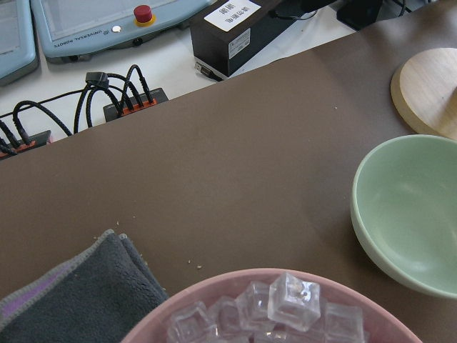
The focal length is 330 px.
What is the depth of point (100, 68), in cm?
55.2
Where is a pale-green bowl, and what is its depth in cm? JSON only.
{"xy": [403, 201], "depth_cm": 30.0}
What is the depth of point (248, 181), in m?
0.33
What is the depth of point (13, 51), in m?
0.53
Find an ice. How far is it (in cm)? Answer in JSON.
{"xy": [294, 306], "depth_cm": 18.6}
